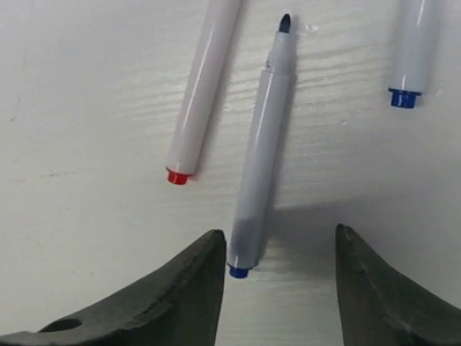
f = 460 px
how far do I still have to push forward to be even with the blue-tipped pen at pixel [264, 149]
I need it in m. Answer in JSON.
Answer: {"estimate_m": 0.023}
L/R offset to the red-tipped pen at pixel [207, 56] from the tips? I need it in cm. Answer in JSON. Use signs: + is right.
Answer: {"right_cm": -2.4}
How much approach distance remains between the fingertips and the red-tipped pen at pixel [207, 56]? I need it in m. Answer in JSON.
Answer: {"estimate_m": 0.047}
